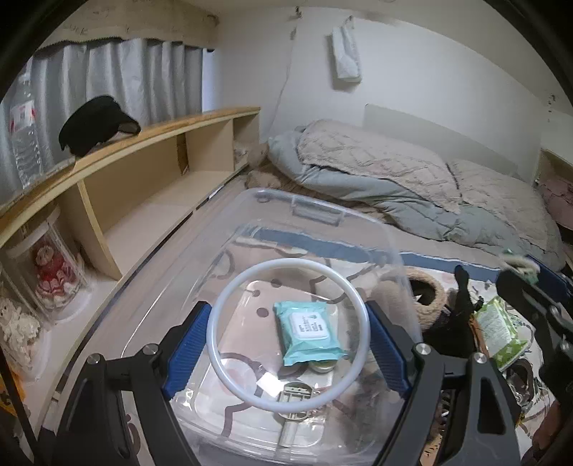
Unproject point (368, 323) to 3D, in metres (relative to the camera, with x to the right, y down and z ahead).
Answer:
(0.041, 0.038, 0.096)

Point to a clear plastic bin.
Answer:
(251, 358)

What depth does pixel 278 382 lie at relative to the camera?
30.9 centimetres

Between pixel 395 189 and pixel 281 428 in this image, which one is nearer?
pixel 281 428

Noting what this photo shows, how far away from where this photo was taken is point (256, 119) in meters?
1.069

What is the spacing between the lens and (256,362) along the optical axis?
333 mm

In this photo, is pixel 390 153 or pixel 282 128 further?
pixel 282 128

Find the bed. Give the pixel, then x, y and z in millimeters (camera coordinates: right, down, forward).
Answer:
(412, 172), at (479, -272, 691)

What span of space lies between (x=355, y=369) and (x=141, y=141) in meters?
0.553

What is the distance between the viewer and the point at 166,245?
55.3 cm

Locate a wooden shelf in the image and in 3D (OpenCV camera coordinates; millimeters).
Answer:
(149,141), at (-322, -248, 409)

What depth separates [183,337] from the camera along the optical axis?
0.081 metres

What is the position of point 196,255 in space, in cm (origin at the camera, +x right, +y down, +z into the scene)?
(-10.1, 1.2, 23.9)

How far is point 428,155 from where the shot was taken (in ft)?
2.421

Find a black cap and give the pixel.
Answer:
[95, 124]

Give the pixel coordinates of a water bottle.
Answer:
(23, 133)

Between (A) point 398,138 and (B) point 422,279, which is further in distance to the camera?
(A) point 398,138

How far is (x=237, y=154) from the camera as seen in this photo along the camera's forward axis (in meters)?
1.089

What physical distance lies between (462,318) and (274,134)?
3.865 feet

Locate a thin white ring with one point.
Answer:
[288,276]

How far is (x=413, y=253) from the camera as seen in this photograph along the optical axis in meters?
0.608

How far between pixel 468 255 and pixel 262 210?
2.545ft

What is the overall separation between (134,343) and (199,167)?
0.963 m
